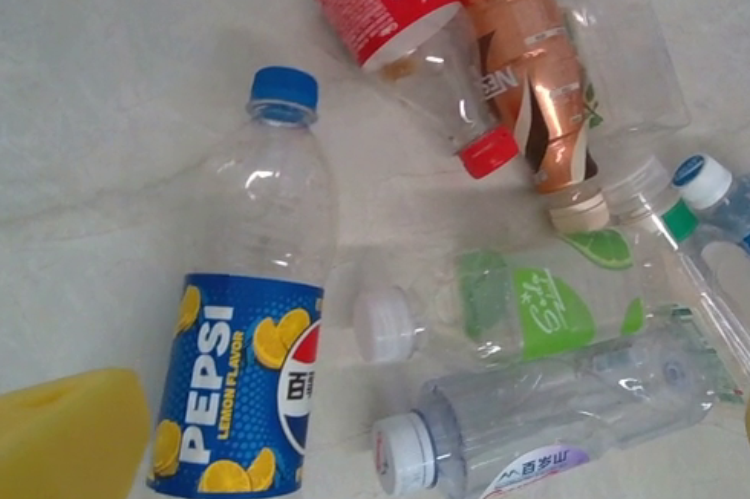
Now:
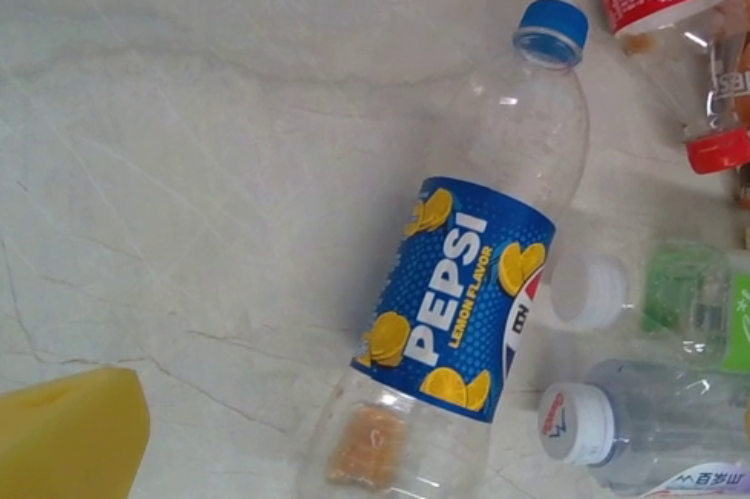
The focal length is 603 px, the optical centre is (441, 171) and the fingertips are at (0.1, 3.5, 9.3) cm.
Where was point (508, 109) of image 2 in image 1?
[247, 186]
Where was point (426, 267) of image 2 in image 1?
[186, 367]
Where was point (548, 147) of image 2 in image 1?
[289, 213]
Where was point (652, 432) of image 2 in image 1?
[468, 441]
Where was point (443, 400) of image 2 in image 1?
[224, 492]
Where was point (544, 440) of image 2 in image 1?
[379, 477]
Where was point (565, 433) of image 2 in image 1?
[389, 469]
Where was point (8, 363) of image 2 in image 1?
out of view
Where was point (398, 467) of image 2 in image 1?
out of view
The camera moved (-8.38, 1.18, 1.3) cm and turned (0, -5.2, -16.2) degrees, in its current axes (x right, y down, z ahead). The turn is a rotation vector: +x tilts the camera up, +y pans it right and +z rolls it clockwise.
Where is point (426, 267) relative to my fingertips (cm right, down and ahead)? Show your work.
Match in image 1: (186, 367)
Lens distortion: small
Corrected for the turn = (186, 367) rotated by (0, 5.2, 16.2) degrees = (205, 291)
Shift in x = 205 - 426 = -221 px
Pixels from centre = 205 - 441 = -236 px
Depth = (focal length * move right - pixels from centre * move ahead) / shift = (603 * (-8.38) - (-236) * 1.3) / (-221) = (-5053.14 - (-306.8)) / (-221) = -4746.34 / (-221) = 21.5 cm
Right of the camera = (x - centre x) * depth / focal length = (426 - 441) * 21.5 / 603 = -0.5 cm
Down from the camera = (y - centre y) * depth / focal length = (267 - 171) * 21.5 / 603 = 3.4 cm
From the fingertips = (right, down, depth) - fingertips = (-0.5, 3.4, 21.5) - (0.1, 3.5, 9.3) = (-0.6, -0.1, 12.2) cm
Between the fingers? no
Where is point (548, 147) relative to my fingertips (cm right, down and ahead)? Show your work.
Match in image 1: (289, 213)
Lens distortion: small
Corrected for the turn = (289, 213) rotated by (0, 5.2, 16.2) degrees = (340, 177)
Shift in x = 340 - 548 = -208 px
Pixels from centre = 340 - 441 = -101 px
Depth = (focal length * move right - pixels from centre * move ahead) / shift = (603 * (-8.38) - (-101) * 1.3) / (-208) = (-5053.14 - (-131.3)) / (-208) = -4921.84 / (-208) = 23.7 cm
Right of the camera = (x - centre x) * depth / focal length = (548 - 441) * 23.7 / 603 = 4.2 cm
Down from the camera = (y - centre y) * depth / focal length = (147 - 171) * 23.7 / 603 = -0.9 cm
From the fingertips = (right, down, depth) - fingertips = (4.2, -0.9, 23.7) - (0.1, 3.5, 9.3) = (4.1, -4.4, 14.4) cm
Between the fingers? no
